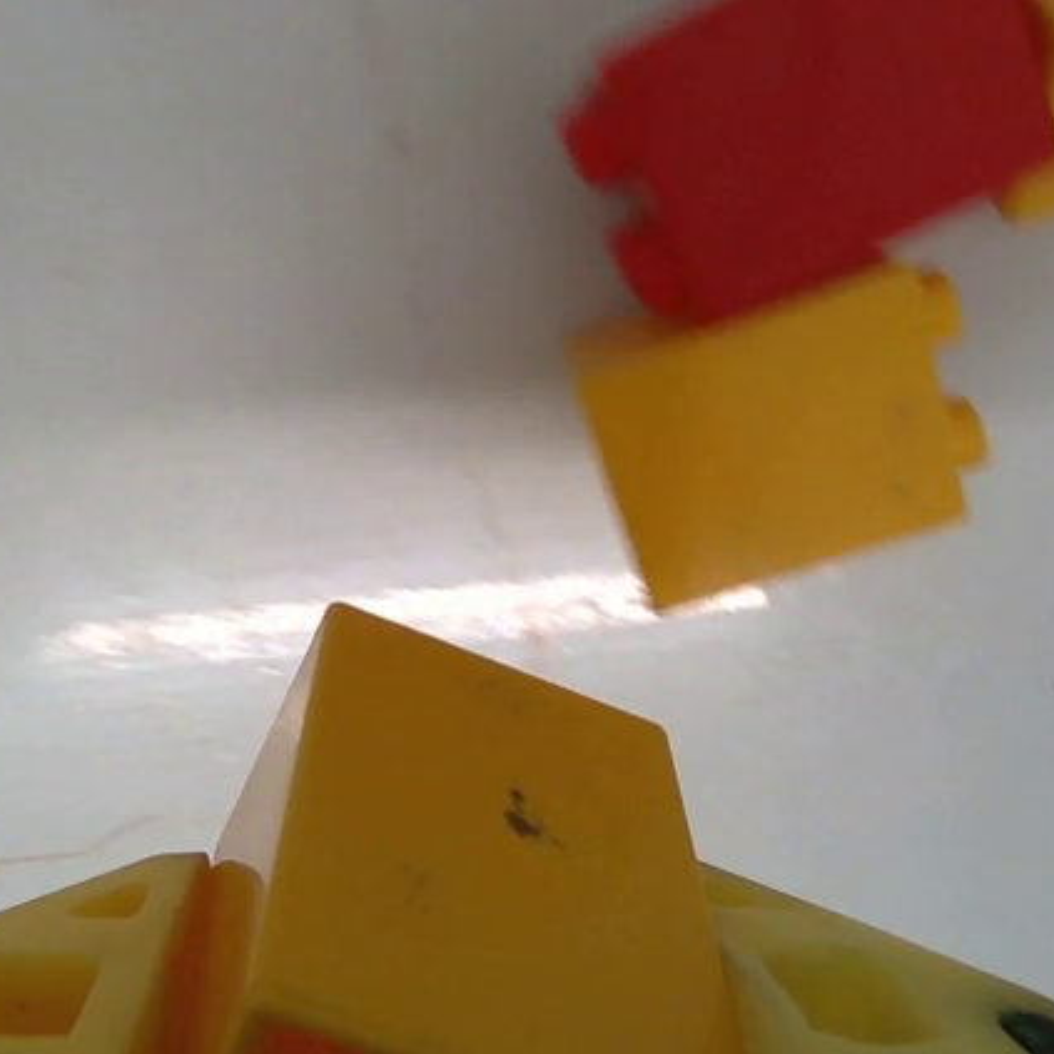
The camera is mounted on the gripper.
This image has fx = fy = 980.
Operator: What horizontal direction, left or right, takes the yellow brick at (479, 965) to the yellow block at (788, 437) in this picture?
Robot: right
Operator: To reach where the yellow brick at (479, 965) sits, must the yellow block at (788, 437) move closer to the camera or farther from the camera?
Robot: closer
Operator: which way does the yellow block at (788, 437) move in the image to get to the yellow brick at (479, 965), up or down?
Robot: down
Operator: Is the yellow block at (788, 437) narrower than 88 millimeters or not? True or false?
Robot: True.
